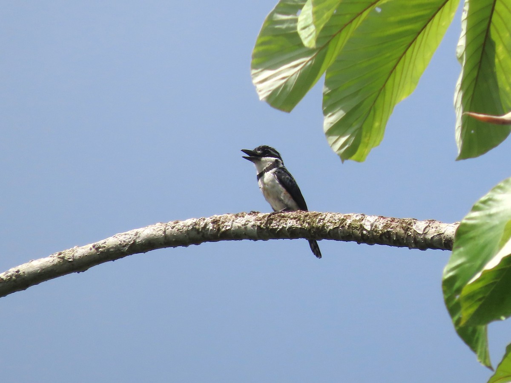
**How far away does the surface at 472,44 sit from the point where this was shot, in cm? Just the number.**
40.4

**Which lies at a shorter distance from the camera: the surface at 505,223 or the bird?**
surface at 505,223

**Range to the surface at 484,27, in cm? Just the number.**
40.1

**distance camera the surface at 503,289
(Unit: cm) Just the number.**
36.1

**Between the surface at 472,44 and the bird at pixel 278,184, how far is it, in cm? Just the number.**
43.8

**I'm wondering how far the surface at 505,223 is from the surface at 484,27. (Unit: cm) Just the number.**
11.2

